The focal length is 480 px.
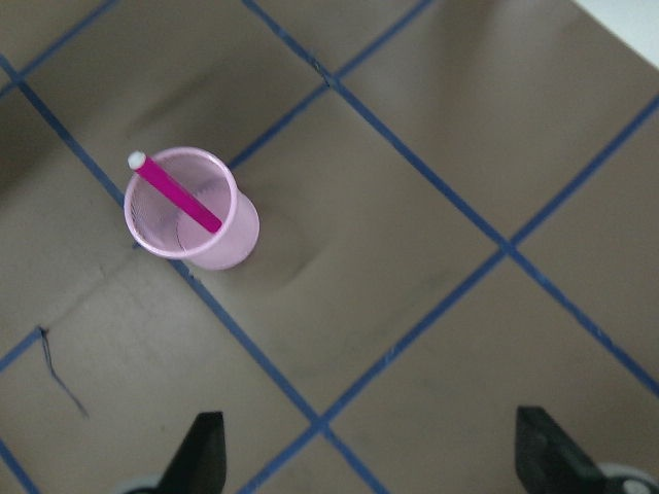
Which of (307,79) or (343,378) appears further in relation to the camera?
(307,79)

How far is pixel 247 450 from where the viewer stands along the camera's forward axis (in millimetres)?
428

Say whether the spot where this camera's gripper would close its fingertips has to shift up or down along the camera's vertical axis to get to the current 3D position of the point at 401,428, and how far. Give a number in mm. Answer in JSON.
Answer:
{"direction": "down", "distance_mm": 103}

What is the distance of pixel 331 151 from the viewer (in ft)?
1.58

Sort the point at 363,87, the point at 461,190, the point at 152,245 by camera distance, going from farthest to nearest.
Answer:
the point at 363,87
the point at 461,190
the point at 152,245

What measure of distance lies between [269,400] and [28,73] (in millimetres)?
455

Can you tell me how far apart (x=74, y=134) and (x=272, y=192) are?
23.2 centimetres

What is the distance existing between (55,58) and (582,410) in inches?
25.68

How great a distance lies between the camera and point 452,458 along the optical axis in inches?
16.18

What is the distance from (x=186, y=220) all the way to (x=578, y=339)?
0.37 metres

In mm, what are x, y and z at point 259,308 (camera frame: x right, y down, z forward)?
(-72, 62, 454)

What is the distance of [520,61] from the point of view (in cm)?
48.5

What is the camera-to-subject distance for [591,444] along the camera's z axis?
1.324 ft

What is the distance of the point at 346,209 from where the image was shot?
1.533ft

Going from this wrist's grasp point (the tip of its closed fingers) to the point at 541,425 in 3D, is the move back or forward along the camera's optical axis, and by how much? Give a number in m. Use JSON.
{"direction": "back", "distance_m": 0.028}

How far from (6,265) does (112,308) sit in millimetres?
128

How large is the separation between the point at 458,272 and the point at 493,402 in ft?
0.39

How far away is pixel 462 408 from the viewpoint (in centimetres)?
41.9

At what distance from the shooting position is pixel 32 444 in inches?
17.56

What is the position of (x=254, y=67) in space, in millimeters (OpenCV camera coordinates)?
(-87, -190, 512)

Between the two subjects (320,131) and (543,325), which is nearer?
(543,325)

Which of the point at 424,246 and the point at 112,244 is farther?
the point at 112,244

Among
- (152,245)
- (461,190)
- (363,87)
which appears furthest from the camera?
(363,87)

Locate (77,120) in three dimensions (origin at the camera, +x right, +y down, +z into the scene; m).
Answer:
(-0.281, -0.134, 0.517)

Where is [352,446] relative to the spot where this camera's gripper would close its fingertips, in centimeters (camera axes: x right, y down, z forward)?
(0.4, 11.9, 26.1)

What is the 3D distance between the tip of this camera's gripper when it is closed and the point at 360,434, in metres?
0.28

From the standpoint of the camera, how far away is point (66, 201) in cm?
49.7
